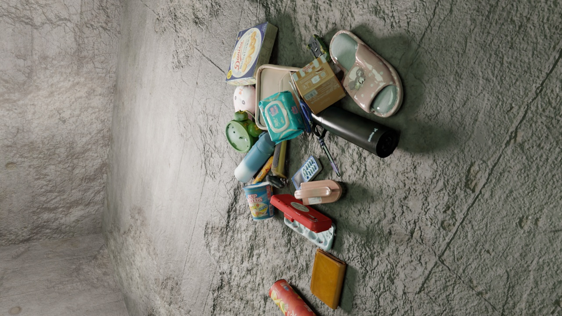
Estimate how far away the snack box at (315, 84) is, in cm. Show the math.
Edge pixels: (306, 64), (330, 105)
True size parallel to the image plane ≈ 11.7 cm
Apparent size = √((330 - 306)² + (105 - 64)²) = 48 px
Focal length ≈ 400 px
Distance from the camera = focal length × true size / apparent size = 400 × 11.7 / 48 = 97.5 cm
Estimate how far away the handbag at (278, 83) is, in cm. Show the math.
Edge pixels: (266, 63), (266, 130)
True size parallel to the image plane ≈ 18.7 cm
Apparent size = 130 - 63 = 67 px
Distance from the camera = focal length × true size / apparent size = 400 × 18.7 / 67 = 111.6 cm
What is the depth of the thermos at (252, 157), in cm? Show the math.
Edge pixels: (270, 137), (238, 180)
True size parallel to the image plane ≈ 17.5 cm
Apparent size = √((270 - 238)² + (180 - 137)²) = 54 px
Distance from the camera = focal length × true size / apparent size = 400 × 17.5 / 54 = 129.6 cm
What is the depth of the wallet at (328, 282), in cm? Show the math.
Edge pixels: (318, 248), (334, 309)
True size parallel to the image plane ≈ 17.0 cm
Apparent size = √((334 - 318)² + (309 - 248)²) = 63 px
Distance from the camera = focal length × true size / apparent size = 400 × 17.0 / 63 = 107.9 cm
